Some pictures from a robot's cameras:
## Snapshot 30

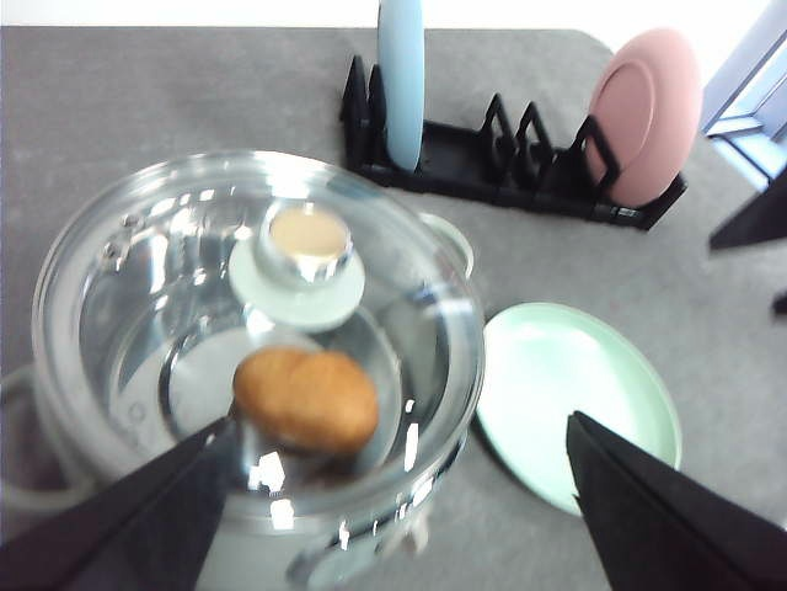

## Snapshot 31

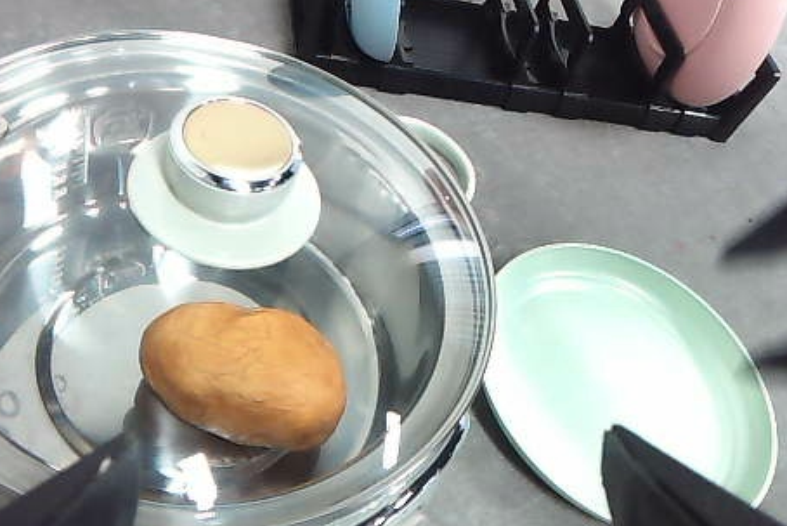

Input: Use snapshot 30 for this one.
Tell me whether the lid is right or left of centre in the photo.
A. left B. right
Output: A. left
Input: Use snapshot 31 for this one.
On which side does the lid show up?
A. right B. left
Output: B. left
